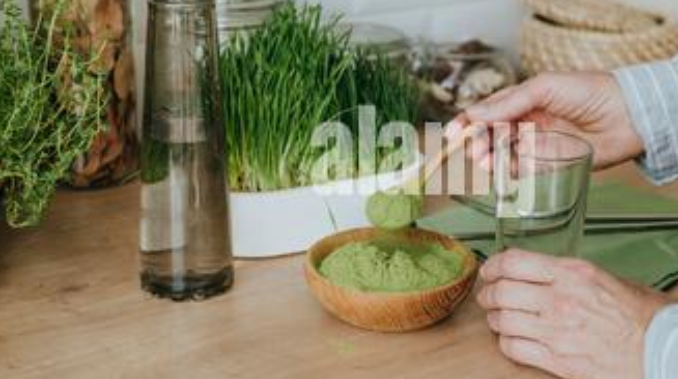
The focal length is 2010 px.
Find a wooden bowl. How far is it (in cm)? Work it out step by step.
Pixel: (388, 301)
Endpoints: (307, 282), (469, 290)
Size in pixels = √((469 - 307)² + (290 - 282)²) = 162 px
True size ≈ 10.5 cm
Depth = focal length · true size / size in pixels = 2010 · 10.5 / 162 = 130.3 cm
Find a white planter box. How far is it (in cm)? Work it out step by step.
Pixel: (303, 214)
Endpoints: (233, 237), (417, 170)
Size in pixels = √((417 - 233)² + (237 - 170)²) = 196 px
True size ≈ 13.8 cm
Depth = focal length · true size / size in pixels = 2010 · 13.8 / 196 = 141.5 cm
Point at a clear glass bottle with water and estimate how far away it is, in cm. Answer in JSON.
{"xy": [183, 137], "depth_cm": 131.9}
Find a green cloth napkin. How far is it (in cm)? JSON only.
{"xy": [623, 245], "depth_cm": 146.3}
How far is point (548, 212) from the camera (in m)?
1.360
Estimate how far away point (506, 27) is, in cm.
185.6
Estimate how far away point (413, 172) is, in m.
1.455
